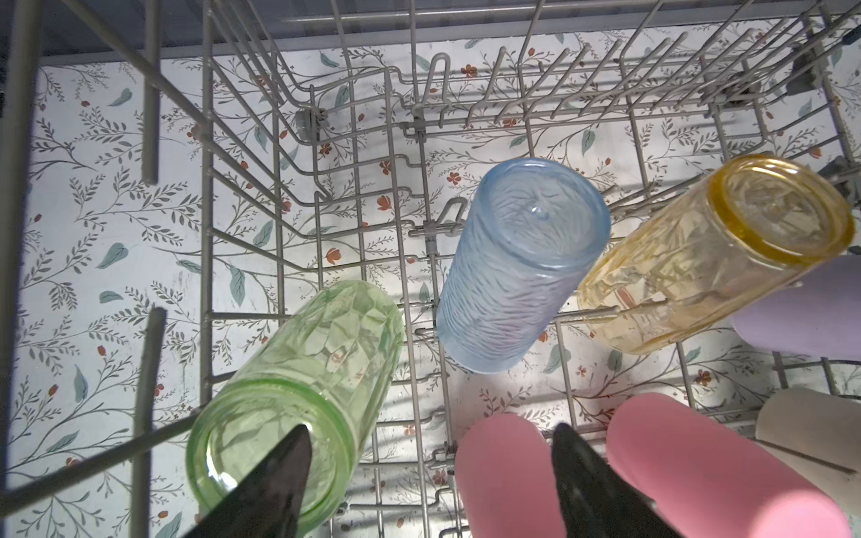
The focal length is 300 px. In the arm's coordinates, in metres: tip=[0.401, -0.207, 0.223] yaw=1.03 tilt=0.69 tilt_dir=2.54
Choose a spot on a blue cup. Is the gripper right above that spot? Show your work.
Blue cup: pixel (517, 275)
Where the gripper would land: (421, 371)
Gap right in the picture ≈ 0.041 m
Gap up in the picture ≈ 0.056 m
Picture right, in the arm's axes = (cos(yaw), sin(yaw)) = (cos(1.03), sin(1.03)) = (0.515, 0.857)
Picture up, in the arm's axes = (-sin(yaw), cos(yaw)) = (-0.857, 0.515)
Move = gap right · picture right + gap up · picture up = 0.041 · (0.515, 0.857) + 0.056 · (-0.857, 0.515) = (-0.027, 0.064) m
New position = tip + move = (0.401, -0.207) + (-0.027, 0.064) = (0.374, -0.143) m
Distance to move = √((-0.027)² + 0.064²) = 0.069 m
Lined up (within 0.02 m)? 0.069 ≥ 0.02, so no
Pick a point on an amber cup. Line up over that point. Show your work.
Amber cup: pixel (713, 252)
Where the gripper would land: (421, 371)
Gap right in the picture ≈ 0.150 m
Gap up in the picture ≈ 0.070 m
Picture right, in the arm's axes = (cos(yaw), sin(yaw)) = (cos(1.03), sin(1.03)) = (0.515, 0.857)
Picture up, in the arm's axes = (-sin(yaw), cos(yaw)) = (-0.857, 0.515)
Move = gap right · picture right + gap up · picture up = 0.150 · (0.515, 0.857) + 0.070 · (-0.857, 0.515) = (0.017, 0.165) m
New position = tip + move = (0.401, -0.207) + (0.017, 0.165) = (0.418, -0.042) m
Distance to move = √(0.017² + 0.165²) = 0.166 m
Lined up before moving (within 0.02 m)? 0.166 ≥ 0.02, so no
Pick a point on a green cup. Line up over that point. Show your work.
Green cup: pixel (302, 395)
Where the gripper would land: (421, 371)
Gap right in the picture ≈ -0.048 m
Gap up in the picture ≈ 0.010 m, ignoring height (the point only appears below the landing spot because of the viewpoint)
Picture right, in the arm's axes = (cos(yaw), sin(yaw)) = (cos(1.03), sin(1.03)) = (0.515, 0.857)
Picture up, in the arm's axes = (-sin(yaw), cos(yaw)) = (-0.857, 0.515)
Move = gap right · picture right + gap up · picture up = -0.048 · (0.515, 0.857) + 0.010 · (-0.857, 0.515) = (-0.033, -0.036) m
New position = tip + move = (0.401, -0.207) + (-0.033, -0.036) = (0.368, -0.243) m
Distance to move = √((-0.033)² + (-0.036)²) = 0.049 m
Lined up before moving (within 0.02 m)? 0.049 ≥ 0.02, so no
